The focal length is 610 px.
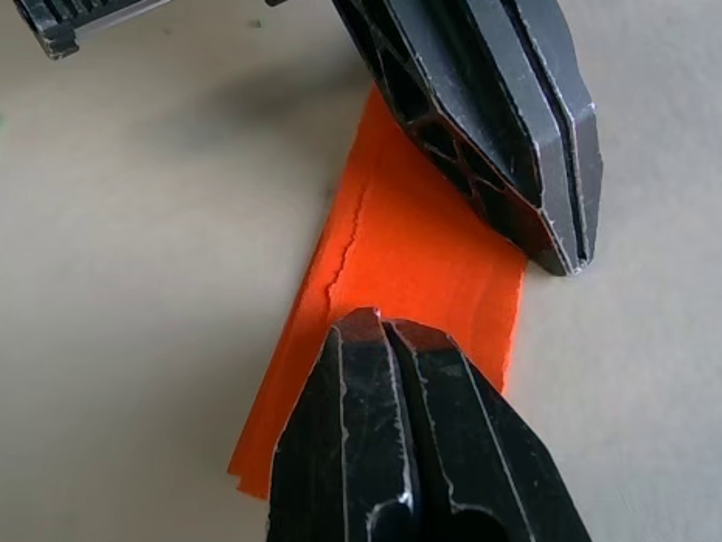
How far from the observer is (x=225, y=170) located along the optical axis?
0.411ft

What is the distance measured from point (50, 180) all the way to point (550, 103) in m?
0.099

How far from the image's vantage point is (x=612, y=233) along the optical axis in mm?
119

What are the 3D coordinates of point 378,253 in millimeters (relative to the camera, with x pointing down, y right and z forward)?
(-3, 3, 118)

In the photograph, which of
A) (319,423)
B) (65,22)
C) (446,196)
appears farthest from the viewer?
(446,196)

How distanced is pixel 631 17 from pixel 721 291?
0.067 metres

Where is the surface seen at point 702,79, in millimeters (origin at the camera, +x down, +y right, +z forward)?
(-42, 75, 133)

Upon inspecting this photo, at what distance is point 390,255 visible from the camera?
11.8 centimetres

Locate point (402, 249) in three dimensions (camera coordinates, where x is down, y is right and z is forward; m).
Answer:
(-0.004, 0.008, 0.118)

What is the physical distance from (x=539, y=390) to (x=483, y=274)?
0.079ft

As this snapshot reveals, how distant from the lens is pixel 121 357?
110mm

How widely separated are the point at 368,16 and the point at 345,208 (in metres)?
0.036

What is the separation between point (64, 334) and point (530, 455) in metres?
0.087

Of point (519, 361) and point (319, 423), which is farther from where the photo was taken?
point (519, 361)

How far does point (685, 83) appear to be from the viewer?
0.133 metres

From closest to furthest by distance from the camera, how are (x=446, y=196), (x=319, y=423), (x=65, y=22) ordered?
(x=319, y=423), (x=65, y=22), (x=446, y=196)

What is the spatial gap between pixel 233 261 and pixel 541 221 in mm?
58

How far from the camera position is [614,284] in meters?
0.115

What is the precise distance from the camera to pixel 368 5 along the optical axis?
103mm

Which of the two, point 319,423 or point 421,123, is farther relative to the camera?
point 421,123

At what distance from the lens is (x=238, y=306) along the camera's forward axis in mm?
114

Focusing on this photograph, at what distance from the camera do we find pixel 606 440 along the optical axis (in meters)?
0.103
